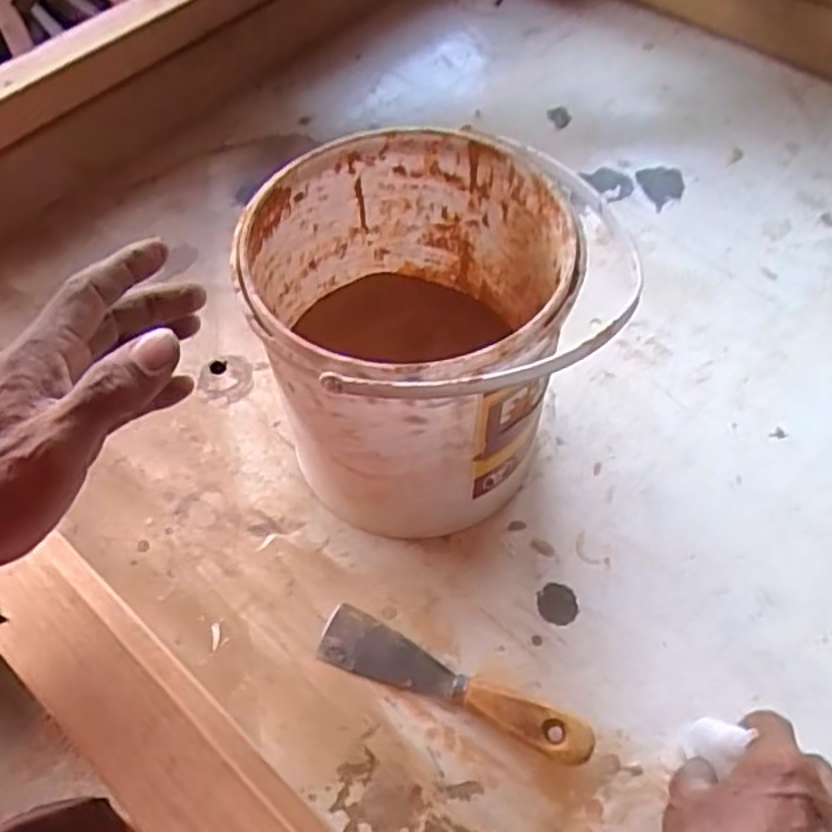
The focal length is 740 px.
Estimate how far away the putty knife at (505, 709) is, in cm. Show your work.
Edge pixels: (325, 628), (589, 758)
Actual size across the line of sight ≈ 17.4 cm
Size in pixels = sqrt((589 - 325)^2 + (758 - 628)^2) = 294 px
Distance = focal length * actual size / size in pixels = 740 * 17.4 / 294 = 43.8 cm
